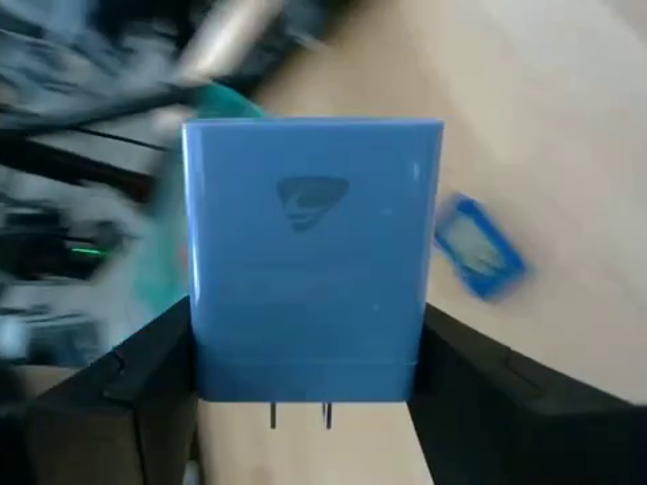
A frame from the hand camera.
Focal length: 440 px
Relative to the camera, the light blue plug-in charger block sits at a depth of 3 inches.
